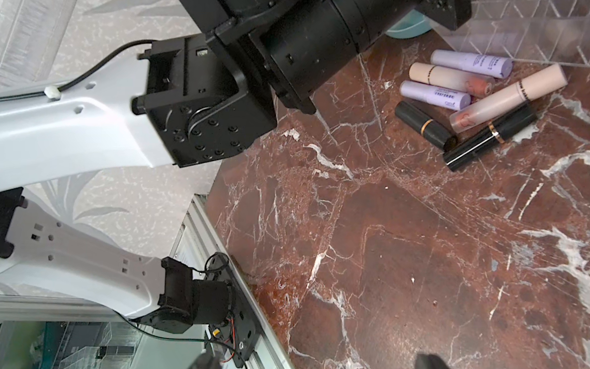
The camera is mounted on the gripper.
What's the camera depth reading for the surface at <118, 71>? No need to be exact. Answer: 234 millimeters
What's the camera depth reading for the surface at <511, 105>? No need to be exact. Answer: 279 millimeters
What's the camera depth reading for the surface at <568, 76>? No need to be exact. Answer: 259 millimeters
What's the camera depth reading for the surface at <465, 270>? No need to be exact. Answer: 292 millimeters
